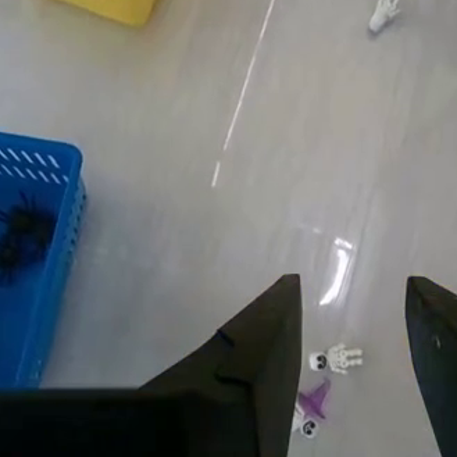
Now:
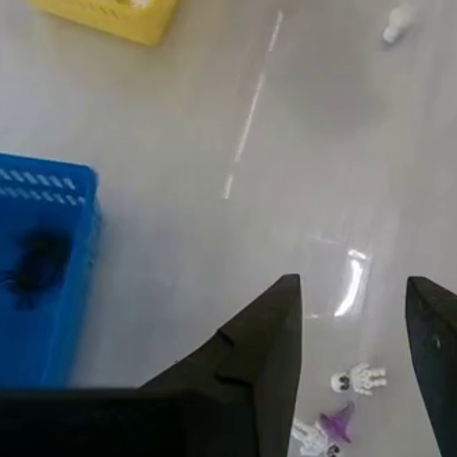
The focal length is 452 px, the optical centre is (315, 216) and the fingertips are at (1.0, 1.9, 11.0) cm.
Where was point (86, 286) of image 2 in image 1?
[69, 265]
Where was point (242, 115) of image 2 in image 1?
[231, 99]
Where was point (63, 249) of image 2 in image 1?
[45, 227]
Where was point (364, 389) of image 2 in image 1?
[340, 368]
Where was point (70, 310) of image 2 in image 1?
[51, 289]
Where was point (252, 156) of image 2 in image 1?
[240, 141]
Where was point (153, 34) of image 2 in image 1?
[139, 15]
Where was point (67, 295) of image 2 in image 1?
[49, 273]
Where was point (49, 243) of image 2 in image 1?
[32, 221]
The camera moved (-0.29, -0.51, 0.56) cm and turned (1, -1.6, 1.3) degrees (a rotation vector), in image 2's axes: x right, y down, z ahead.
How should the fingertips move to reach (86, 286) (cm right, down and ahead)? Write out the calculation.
Match in image 1: (69, 265)
Lens distortion: small
Without the rotation = (69, 265) rotated by (-1, 1.6, -1.3) degrees = (86, 278)
Shift in y = 278 - 286 = -8 px, too small to triangulate
Depth ~ 26.6 cm
Right of the camera = (x - centre x) * depth / focal length = (86 - 315) * 26.6 / 452 = -13.5 cm
Down from the camera = (y - centre y) * depth / focal length = (286 - 216) * 26.6 / 452 = 4.1 cm
Offset = (right, down, depth) - fingertips = (-13.5, 4.1, 26.6) - (1.0, 1.9, 11.0) = (-14.5, 2.2, 15.6) cm
If I closed now, would that point be between the fingertips? no
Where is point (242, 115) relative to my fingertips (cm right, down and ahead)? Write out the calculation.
Match in image 1: (231, 99)
Lens distortion: small
Without the rotation = (231, 99) rotated by (-1, 1.6, -1.3) degrees = (242, 110)
Shift in y = 110 - 115 = -5 px, too small to triangulate
Depth ~ 31.6 cm
Right of the camera = (x - centre x) * depth / focal length = (242 - 315) * 31.6 / 452 = -5.1 cm
Down from the camera = (y - centre y) * depth / focal length = (115 - 216) * 31.6 / 452 = -7.1 cm
Offset = (right, down, depth) - fingertips = (-5.1, -7.1, 31.6) - (1.0, 1.9, 11.0) = (-6.1, -9.0, 20.6) cm
If I closed now, would that point be between the fingertips? no
